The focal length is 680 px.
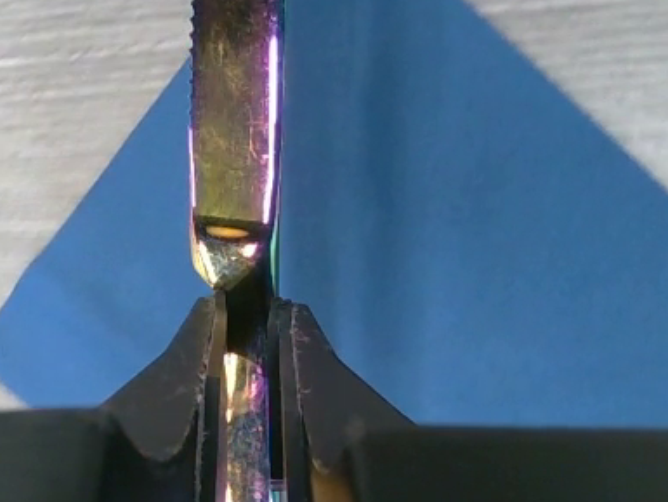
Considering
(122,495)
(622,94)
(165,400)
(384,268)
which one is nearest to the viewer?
(122,495)

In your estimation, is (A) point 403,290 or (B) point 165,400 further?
(A) point 403,290

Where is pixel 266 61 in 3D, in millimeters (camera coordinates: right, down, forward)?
(-13, -36, 130)

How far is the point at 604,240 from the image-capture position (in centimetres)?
18.4

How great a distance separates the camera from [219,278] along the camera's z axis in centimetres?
14.1

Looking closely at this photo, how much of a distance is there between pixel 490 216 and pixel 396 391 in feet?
0.198

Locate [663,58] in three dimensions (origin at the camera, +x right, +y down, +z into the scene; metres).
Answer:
(0.079, -0.046, 0.170)

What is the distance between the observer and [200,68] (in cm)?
13.0

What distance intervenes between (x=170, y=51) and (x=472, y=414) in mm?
138

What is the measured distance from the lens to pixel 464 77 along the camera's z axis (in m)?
0.180

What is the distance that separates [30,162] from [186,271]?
6.3 cm

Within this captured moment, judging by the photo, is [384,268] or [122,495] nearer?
[122,495]

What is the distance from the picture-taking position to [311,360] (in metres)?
0.108

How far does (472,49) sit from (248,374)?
0.101 meters

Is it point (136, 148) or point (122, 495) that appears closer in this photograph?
point (122, 495)

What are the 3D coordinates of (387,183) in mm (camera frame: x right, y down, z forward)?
(15, -19, 191)

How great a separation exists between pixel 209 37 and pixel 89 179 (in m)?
0.099

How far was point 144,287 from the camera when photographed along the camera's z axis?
0.709ft

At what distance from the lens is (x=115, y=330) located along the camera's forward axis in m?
0.223

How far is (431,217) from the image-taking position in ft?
0.629

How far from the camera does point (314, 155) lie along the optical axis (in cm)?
19.3

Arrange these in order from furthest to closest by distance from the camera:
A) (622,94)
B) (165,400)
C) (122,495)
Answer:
(622,94), (165,400), (122,495)

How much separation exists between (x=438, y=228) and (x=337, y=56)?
5.5 cm
